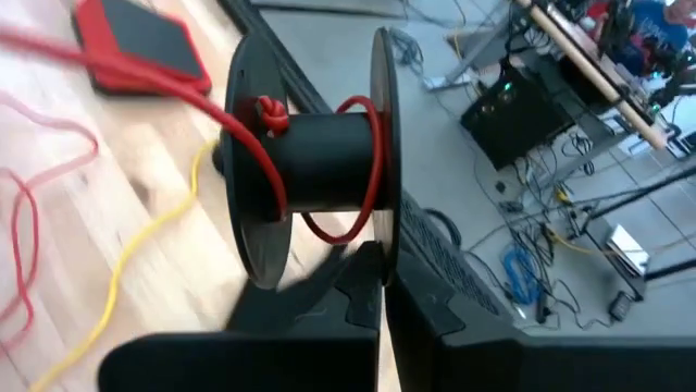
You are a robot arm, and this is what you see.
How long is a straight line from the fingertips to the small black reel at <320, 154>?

3.7cm in a straight line.

